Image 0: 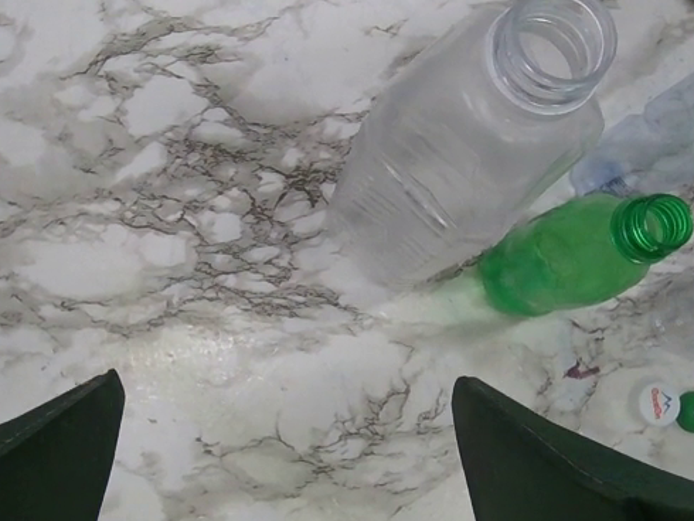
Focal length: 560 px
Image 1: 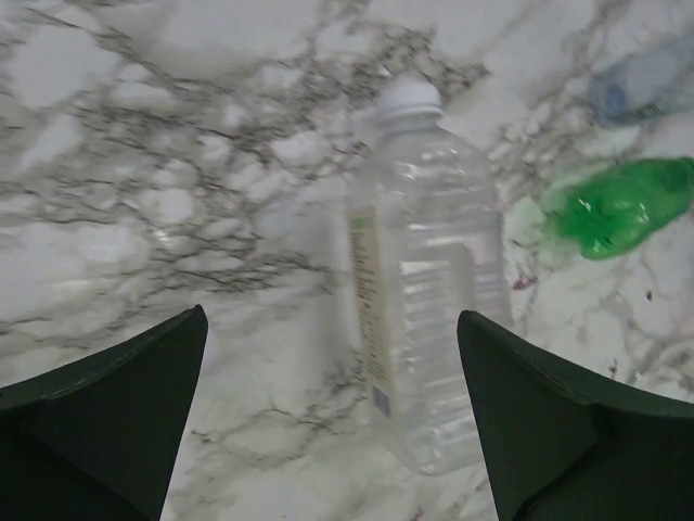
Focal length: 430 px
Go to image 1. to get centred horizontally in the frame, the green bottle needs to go left.
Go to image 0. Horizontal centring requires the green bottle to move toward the left.
